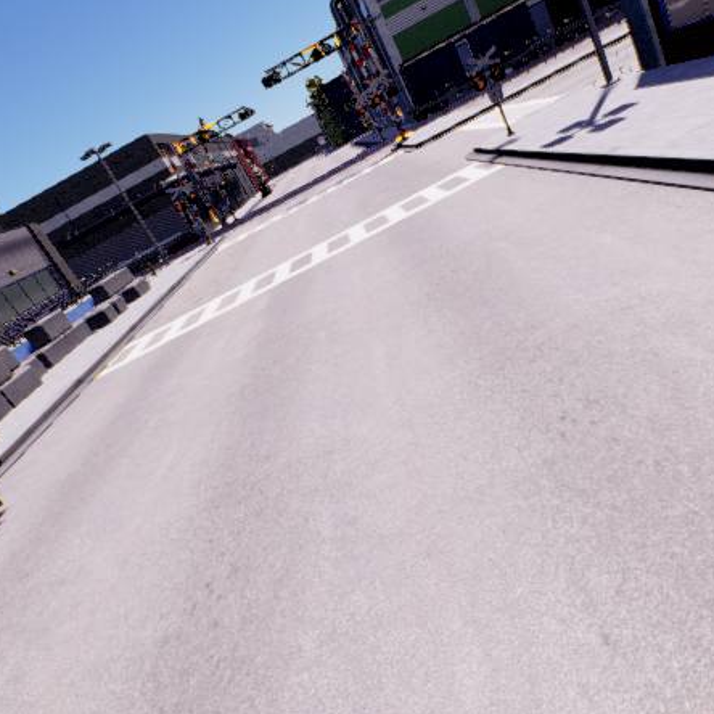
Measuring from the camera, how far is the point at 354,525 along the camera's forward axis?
5.00m

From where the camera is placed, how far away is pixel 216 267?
2677 cm

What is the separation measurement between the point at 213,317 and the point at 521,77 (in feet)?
111

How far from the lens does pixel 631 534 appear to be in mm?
3614

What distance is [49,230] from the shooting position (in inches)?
1929

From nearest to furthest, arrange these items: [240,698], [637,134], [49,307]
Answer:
[240,698] → [637,134] → [49,307]

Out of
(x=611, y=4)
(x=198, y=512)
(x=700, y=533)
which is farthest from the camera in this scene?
(x=611, y=4)

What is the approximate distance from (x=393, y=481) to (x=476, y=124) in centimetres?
2621

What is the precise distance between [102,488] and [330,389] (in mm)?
4240

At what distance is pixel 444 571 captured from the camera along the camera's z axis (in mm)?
4098

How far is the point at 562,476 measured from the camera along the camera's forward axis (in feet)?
14.1

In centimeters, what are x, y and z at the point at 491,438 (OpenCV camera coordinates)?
(129, 74, 508)

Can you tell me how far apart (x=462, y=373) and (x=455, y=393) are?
375 millimetres

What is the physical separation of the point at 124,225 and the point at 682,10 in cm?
4824

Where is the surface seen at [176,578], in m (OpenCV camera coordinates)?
(-1.89, 2.26, 5.66)

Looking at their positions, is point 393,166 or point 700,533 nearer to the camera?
point 700,533

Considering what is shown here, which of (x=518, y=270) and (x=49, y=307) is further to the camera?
(x=49, y=307)

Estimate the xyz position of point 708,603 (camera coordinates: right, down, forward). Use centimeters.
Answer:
(195, 134, 307)

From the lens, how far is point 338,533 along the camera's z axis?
5019mm

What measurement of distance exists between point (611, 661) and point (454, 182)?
15.2 metres

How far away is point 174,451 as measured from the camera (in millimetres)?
8538

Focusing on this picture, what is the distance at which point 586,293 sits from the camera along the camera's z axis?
6.46 metres
